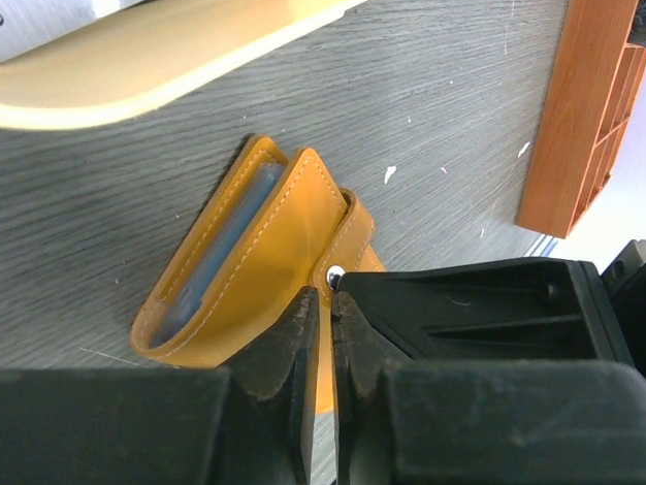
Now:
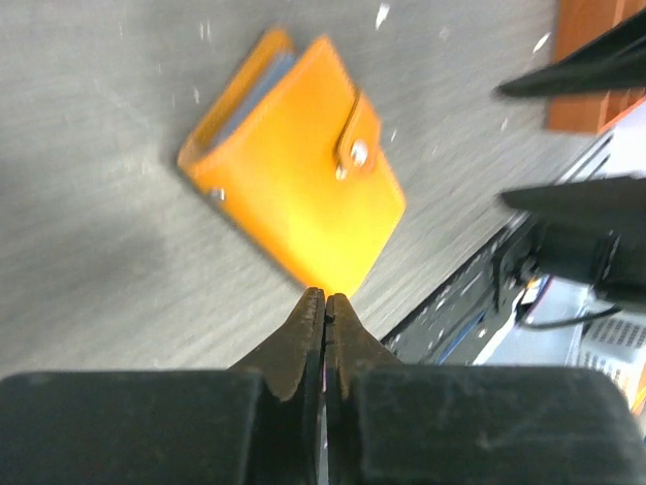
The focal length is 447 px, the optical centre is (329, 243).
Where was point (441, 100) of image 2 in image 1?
[433, 230]
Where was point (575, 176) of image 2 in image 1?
[534, 253]
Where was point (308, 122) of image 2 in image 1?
hidden
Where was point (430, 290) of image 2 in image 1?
hidden
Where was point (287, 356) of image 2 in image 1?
on the gripper
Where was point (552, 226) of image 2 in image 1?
hidden
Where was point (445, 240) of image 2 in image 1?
hidden
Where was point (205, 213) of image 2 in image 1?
hidden
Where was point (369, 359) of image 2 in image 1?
on the gripper
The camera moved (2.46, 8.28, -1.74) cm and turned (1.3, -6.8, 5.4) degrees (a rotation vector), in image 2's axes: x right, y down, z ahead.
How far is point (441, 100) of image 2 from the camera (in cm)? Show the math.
Same point in image 1: (433, 230)
Lens distortion: small
Corrected for the turn = (433, 230) rotated by (-1.3, 6.8, -5.4) degrees = (489, 227)
Parallax in y = 227 - 100 = 127 px
Pixels from centre = 227 - 243 = -16 px
Depth = (focal length · move down - pixels from centre · move ahead) / parallax = (447 · 8.28 - (-16) · (-1.74)) / 127 = (3701.16 - 27.84) / 127 = 3673.32 / 127 = 28.9 cm
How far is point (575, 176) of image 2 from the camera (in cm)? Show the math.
Same point in image 1: (534, 253)
Lens distortion: small
Corrected for the turn = (534, 253) rotated by (-1.3, 6.8, -5.4) degrees = (603, 241)
Parallax in y = 241 - 176 = 65 px
Pixels from centre = 241 - 243 = -2 px
Depth = (focal length · move down - pixels from centre · move ahead) / parallax = (447 · 8.28 - (-2) · (-1.74)) / 65 = (3701.16 - 3.48) / 65 = 3697.68 / 65 = 56.9 cm
